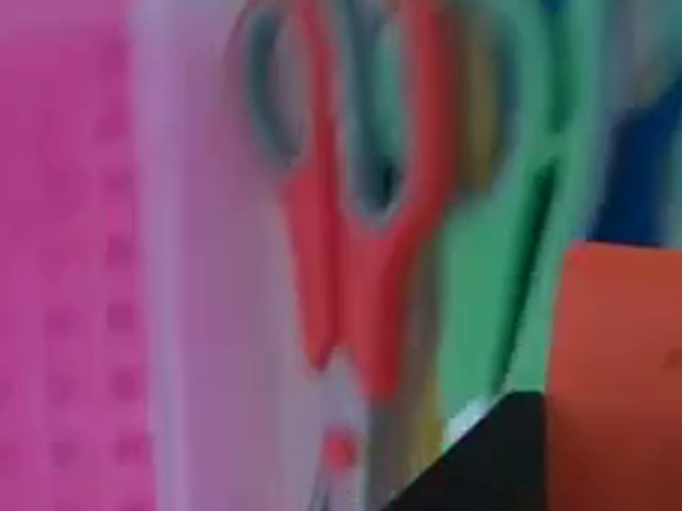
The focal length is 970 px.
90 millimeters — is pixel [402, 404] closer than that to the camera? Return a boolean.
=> false
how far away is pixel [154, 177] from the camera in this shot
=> 220 millimeters
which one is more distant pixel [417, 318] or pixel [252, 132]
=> pixel [252, 132]
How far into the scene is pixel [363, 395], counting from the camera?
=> 210 millimeters
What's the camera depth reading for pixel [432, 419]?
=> 206 millimeters
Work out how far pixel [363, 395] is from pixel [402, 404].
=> 8 millimeters
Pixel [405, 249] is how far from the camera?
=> 194 millimeters
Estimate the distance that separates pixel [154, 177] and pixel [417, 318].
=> 65 millimeters
